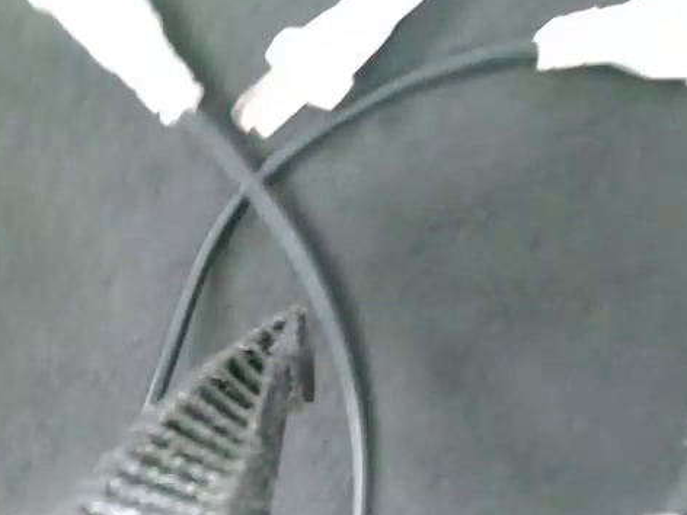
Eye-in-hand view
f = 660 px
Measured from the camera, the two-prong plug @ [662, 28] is 0.15 m away.
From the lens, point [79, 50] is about 0.16 m away.
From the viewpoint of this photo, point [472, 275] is 0.16 m away.
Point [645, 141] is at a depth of 0.16 m.
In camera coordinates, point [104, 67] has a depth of 0.16 m.
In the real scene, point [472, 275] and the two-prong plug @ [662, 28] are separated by 0.07 m, point to point.
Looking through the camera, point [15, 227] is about 0.16 m away.
